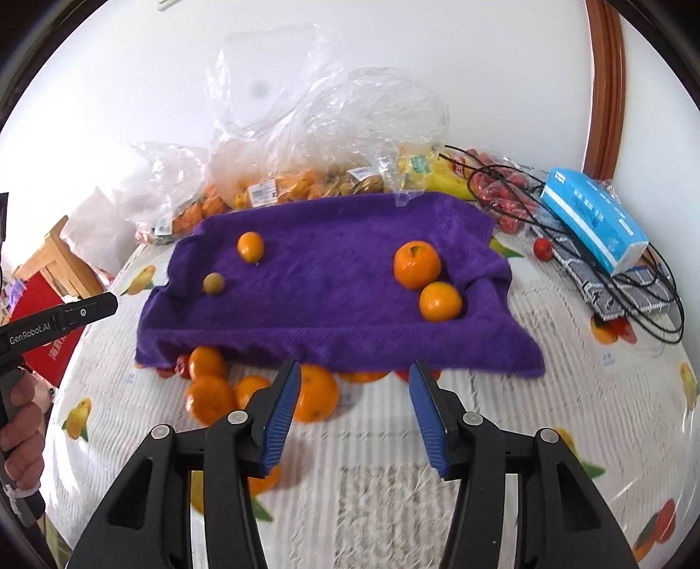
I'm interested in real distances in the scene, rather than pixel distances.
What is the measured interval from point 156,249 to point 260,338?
14.63 inches

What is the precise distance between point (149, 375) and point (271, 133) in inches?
12.85

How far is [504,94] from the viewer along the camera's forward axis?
0.323m

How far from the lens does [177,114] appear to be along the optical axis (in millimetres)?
359

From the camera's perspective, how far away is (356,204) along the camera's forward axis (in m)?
0.327

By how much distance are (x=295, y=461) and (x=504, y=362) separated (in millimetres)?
170

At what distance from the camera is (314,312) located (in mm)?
246

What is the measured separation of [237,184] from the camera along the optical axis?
377 mm

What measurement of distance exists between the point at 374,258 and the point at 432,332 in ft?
0.426

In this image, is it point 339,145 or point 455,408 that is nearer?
point 455,408

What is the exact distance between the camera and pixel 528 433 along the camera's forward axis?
149 millimetres

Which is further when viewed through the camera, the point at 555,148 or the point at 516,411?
the point at 555,148

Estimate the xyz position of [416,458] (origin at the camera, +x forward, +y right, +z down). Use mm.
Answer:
(155, 41, 107)

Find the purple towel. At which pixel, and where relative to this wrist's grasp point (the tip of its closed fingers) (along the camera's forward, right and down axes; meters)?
[333,298], offset (0.126, -0.022, -0.037)

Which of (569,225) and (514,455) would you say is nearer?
(514,455)

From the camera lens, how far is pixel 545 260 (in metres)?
0.261

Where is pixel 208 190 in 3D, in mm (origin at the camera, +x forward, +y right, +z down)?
(410, -264, -196)

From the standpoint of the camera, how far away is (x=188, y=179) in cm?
28.9
